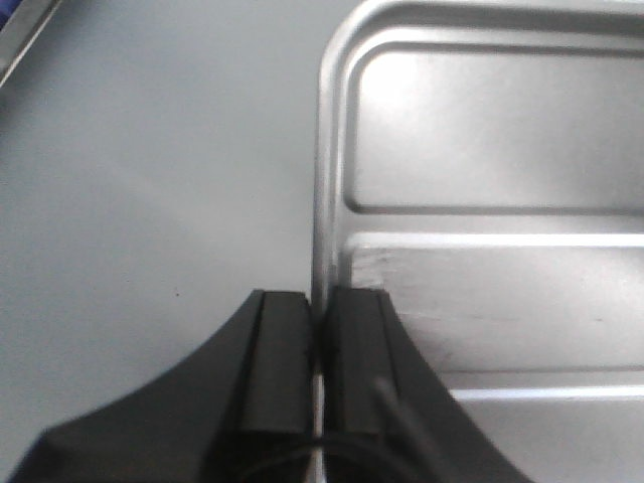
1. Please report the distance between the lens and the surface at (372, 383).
7.9 centimeters
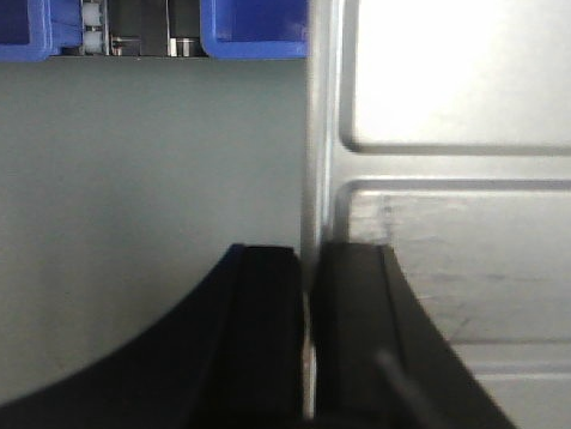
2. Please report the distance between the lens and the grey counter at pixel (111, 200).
93.2 centimeters
